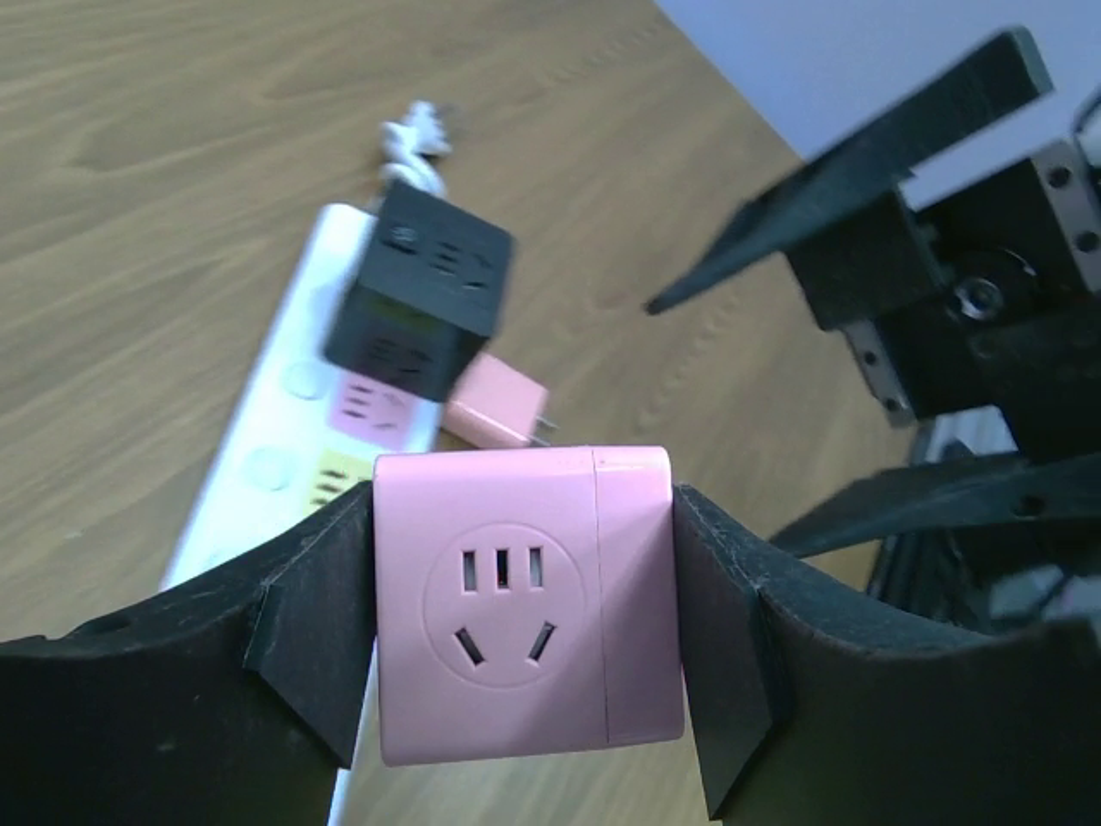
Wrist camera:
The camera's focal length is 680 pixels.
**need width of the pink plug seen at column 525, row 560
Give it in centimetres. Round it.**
Around 6cm

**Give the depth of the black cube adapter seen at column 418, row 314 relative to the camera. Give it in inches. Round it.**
Around 10in

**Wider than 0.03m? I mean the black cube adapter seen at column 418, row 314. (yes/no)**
Yes

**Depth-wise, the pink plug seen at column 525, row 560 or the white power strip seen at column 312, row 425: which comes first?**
The pink plug

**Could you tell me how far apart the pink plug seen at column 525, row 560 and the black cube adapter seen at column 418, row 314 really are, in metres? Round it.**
Around 0.15m

